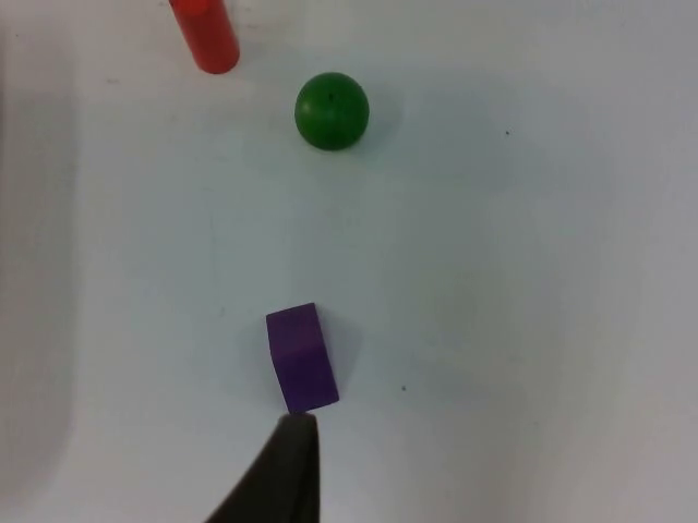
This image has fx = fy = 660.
Compute the depth of pixel column 680, row 473 in camera coordinates. Answer in mm. Answer in a sentence.
That's 354 mm.
What distance separates pixel column 154, row 449 from pixel column 58, row 450, in mm? Tell me briefly.
Close to 53 mm.
From the camera, how far is pixel column 316, row 33, in mm? Answer in a sentence.
It's roughly 431 mm from the lens.
What's the distance to pixel column 92, row 453 from the camera position, in mm? Answer in a sentence.
Its depth is about 366 mm.
